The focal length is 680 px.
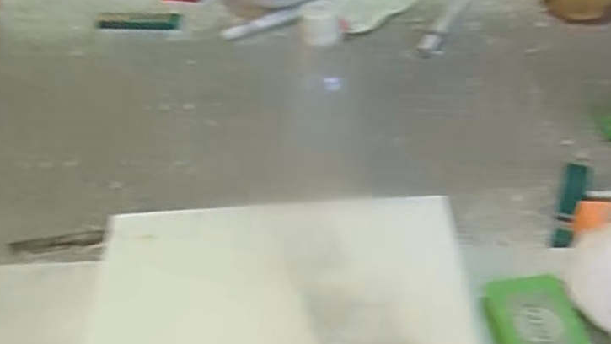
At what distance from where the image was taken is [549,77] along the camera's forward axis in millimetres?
788

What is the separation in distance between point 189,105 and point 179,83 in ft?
0.148

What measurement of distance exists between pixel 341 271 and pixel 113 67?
44.5 centimetres

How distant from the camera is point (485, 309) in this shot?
523 millimetres

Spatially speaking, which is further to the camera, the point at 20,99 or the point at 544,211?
the point at 20,99

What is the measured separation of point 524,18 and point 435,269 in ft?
1.534

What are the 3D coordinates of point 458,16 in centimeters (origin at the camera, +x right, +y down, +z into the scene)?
(19.2, -19.1, 87.6)

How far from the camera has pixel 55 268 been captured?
0.612 m

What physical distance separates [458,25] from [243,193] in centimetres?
37.6

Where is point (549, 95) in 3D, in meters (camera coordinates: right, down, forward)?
(0.269, -0.082, 0.763)

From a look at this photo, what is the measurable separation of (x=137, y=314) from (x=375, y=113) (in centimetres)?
33.6

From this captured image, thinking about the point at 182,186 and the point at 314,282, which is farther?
the point at 182,186

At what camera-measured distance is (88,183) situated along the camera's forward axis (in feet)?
2.302

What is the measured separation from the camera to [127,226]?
0.591 metres

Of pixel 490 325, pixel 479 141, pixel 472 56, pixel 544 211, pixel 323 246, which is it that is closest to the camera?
pixel 490 325

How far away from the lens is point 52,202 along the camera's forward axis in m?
0.685

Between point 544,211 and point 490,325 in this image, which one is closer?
point 490,325

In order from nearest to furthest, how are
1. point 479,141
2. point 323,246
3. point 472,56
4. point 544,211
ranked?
point 323,246 → point 544,211 → point 479,141 → point 472,56

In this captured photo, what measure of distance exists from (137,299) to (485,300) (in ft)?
0.918

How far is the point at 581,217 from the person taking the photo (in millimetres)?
599

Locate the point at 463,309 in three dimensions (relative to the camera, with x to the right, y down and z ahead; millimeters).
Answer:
(124, 108, 522)

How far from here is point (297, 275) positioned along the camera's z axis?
55.6 centimetres

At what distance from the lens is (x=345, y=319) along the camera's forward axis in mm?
520
